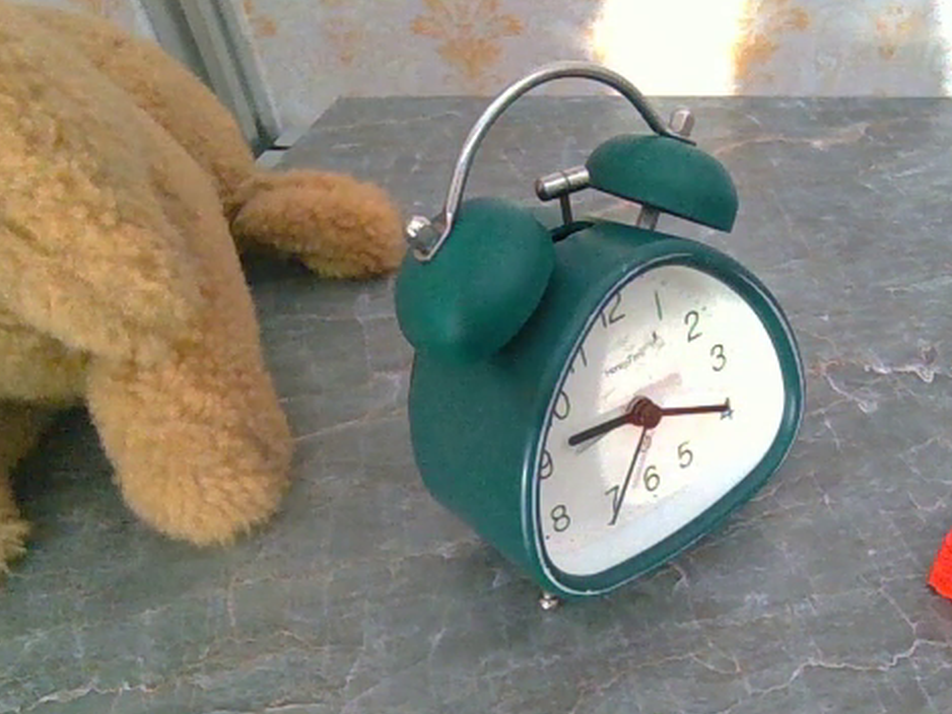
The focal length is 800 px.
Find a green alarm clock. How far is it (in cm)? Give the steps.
Location: (609, 386)
Opposite edges: (487, 107), (668, 557)
Apparent span = sqrt((668 - 487)**2 + (557 - 107)**2) = 485 px
True span ~ 10.7 cm
Depth = focal length * true span / apparent span = 800 * 10.7 / 485 = 17.6 cm
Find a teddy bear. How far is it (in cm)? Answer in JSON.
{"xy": [104, 199], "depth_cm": 17.4}
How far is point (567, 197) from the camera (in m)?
0.167
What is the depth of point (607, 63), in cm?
41.4
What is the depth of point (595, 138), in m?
0.390
